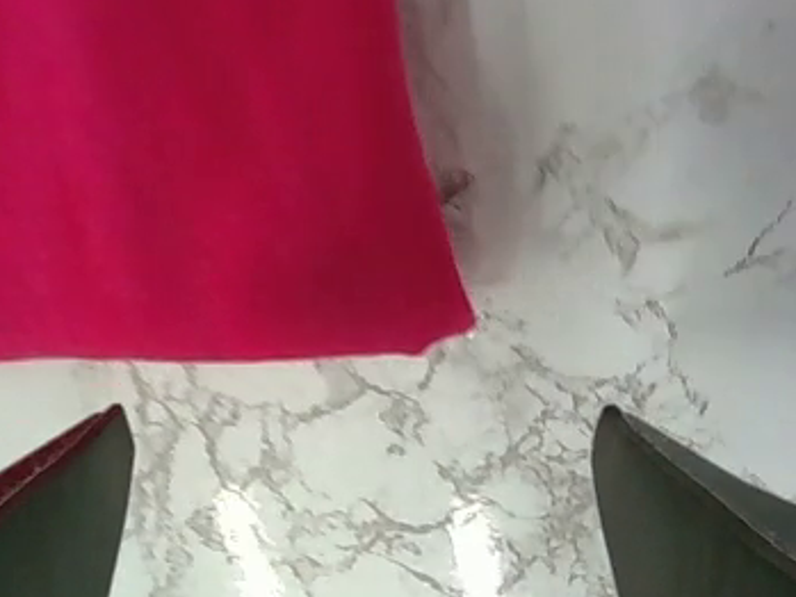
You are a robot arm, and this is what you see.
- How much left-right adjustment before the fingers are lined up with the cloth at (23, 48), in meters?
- 0.063 m left.
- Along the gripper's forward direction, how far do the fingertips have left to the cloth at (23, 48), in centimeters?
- 6.5 cm.
